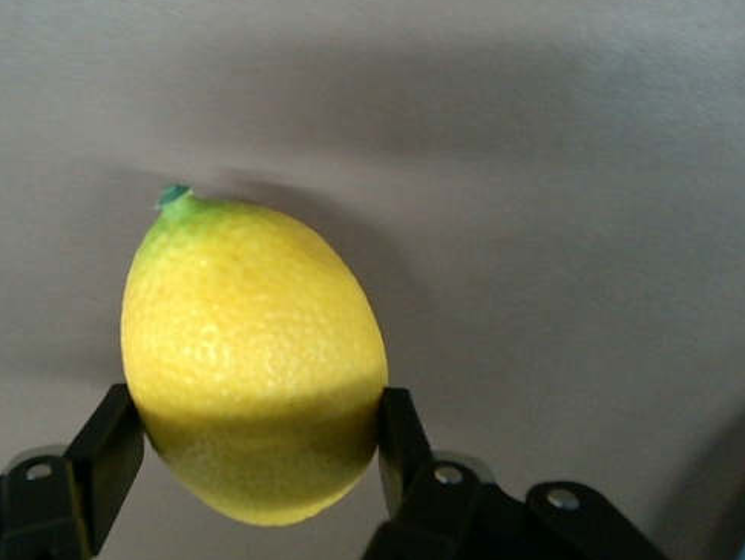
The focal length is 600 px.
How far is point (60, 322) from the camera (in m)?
0.187
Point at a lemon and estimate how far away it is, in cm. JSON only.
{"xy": [256, 364], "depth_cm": 11.6}
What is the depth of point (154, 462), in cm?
20.1
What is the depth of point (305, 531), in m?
0.210
